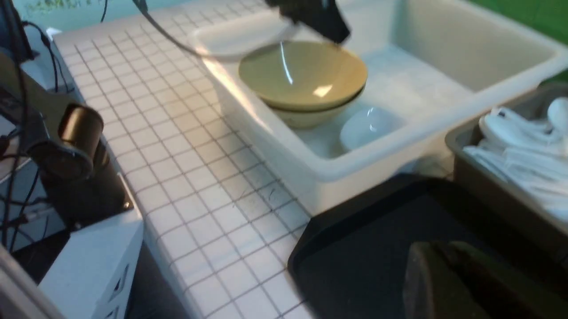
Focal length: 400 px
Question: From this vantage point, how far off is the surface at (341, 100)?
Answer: 0.618 m.

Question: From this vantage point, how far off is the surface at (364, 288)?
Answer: 0.491 m.

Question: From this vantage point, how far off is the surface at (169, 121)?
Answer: 0.719 m.

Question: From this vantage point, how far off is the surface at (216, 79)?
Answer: 0.587 m.

